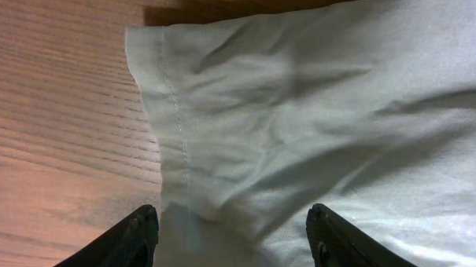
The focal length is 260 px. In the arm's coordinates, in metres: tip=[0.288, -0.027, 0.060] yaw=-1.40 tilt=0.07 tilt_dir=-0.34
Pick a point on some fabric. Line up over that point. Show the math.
Fabric: at (314, 104)
Spot straight below the gripper: (228, 138)
Error right in the image ≈ 0.050 m
Error up in the image ≈ 0.023 m
Image right, in the arm's axes = (cos(yaw), sin(yaw)) = (cos(-1.40), sin(-1.40)) = (0.170, -0.985)
Image up, in the arm's axes = (-sin(yaw), cos(yaw)) = (0.985, 0.170)
Move = error right × image right + error up × image up = 0.050 × (0.170, -0.985) + 0.023 × (0.985, 0.170) = (0.031, -0.045) m
Target = tip + move = (0.288, -0.027) + (0.031, -0.045) = (0.319, -0.072) m
Distance to move = √(0.031² + (-0.045)²) = 0.055 m
Lined up already (within 0.02 m)? 0.055 ≥ 0.02, so no
